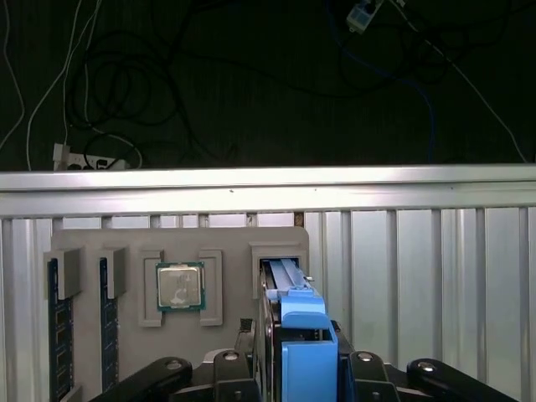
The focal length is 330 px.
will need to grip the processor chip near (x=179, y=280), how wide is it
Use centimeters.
3.5 cm.
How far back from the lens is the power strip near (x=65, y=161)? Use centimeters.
107.4 cm.
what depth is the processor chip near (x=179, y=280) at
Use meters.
0.254 m.
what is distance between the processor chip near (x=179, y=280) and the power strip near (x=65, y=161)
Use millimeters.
1034 mm.
